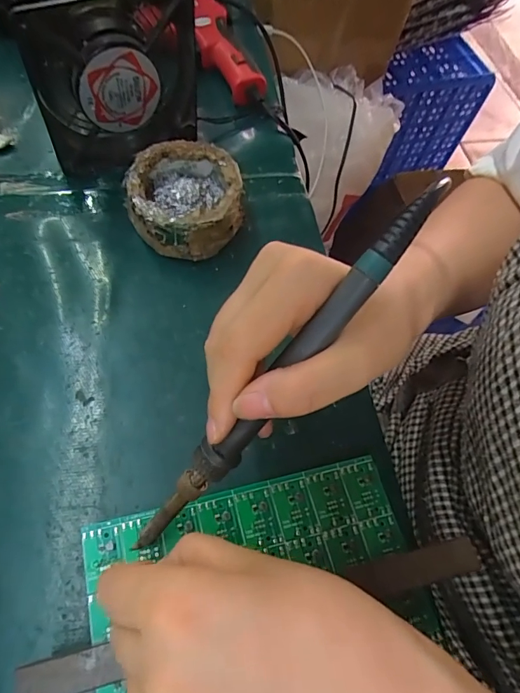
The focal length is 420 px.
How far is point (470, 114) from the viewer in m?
1.11

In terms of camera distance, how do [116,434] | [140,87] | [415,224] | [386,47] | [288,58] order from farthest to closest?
[386,47]
[288,58]
[140,87]
[116,434]
[415,224]

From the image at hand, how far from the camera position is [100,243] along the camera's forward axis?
0.31 metres

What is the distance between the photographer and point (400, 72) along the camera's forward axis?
1053 mm

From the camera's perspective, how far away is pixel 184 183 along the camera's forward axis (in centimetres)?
30.8

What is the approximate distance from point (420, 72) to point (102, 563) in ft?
4.14

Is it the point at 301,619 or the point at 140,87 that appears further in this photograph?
the point at 140,87

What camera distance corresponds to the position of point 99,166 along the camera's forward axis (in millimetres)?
347

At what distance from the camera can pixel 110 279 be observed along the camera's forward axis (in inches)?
11.93

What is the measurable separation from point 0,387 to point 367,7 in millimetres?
885

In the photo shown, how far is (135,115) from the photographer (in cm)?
32.5

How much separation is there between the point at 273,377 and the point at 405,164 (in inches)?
47.38

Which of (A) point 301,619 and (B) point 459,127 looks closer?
(A) point 301,619

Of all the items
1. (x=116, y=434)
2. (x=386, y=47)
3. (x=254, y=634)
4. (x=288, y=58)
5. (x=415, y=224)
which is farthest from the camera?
(x=386, y=47)

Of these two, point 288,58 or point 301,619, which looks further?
point 288,58

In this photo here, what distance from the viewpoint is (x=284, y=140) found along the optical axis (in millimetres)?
392

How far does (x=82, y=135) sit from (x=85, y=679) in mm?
382

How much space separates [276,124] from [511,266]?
257mm

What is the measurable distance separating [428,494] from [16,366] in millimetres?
299

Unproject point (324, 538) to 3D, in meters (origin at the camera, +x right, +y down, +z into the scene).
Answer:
(0.033, 0.105, 0.231)

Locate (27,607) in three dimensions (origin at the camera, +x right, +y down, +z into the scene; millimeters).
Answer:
(-122, 136, 204)

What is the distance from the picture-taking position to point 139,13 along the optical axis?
283mm

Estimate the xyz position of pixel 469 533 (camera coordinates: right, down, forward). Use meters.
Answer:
(0.133, 0.121, 0.283)
